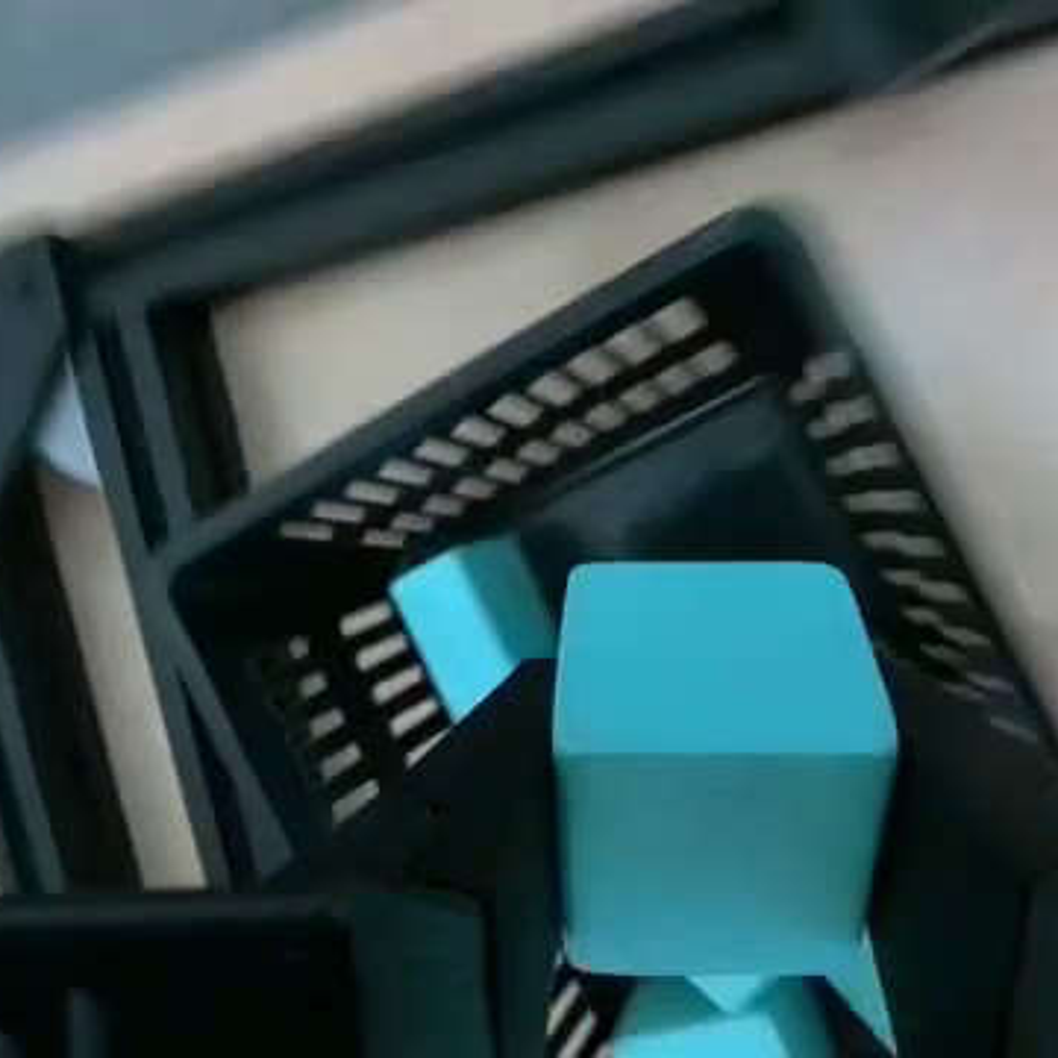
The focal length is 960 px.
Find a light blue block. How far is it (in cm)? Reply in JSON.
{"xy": [724, 730], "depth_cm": 8.2}
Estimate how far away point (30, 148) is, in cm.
21.4
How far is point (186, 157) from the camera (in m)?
0.20
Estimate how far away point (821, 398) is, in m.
0.17
